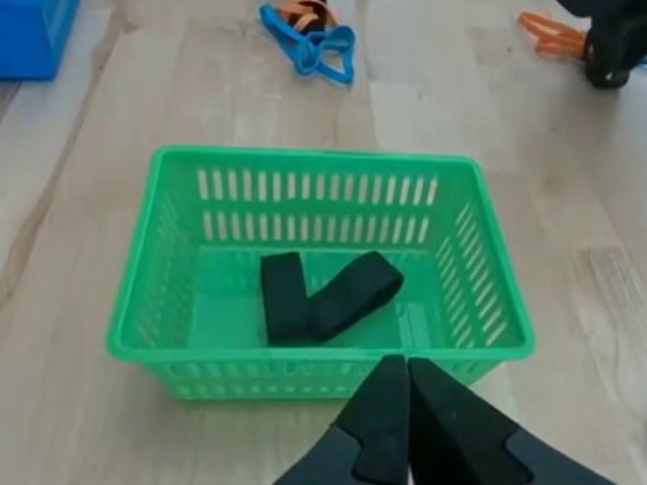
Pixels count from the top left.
How far is it from the fingertips to the green basket near column 321, row 177? Tell me briefly.
My estimate: 0.166 meters.
